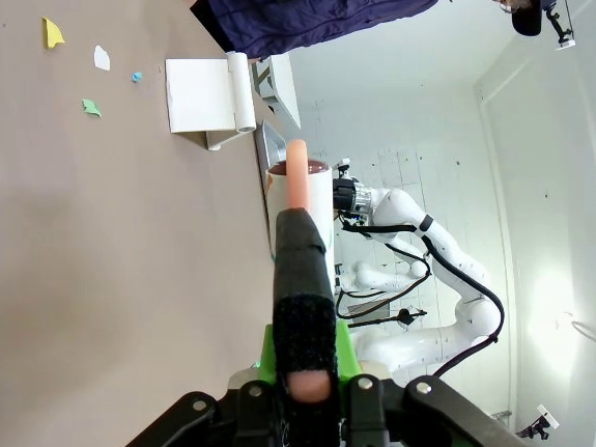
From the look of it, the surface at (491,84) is 3.7 meters from the camera.
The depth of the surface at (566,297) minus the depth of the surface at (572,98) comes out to 0.4 meters.
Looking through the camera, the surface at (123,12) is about 0.3 meters away.
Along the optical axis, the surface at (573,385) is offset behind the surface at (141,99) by 2.0 meters.
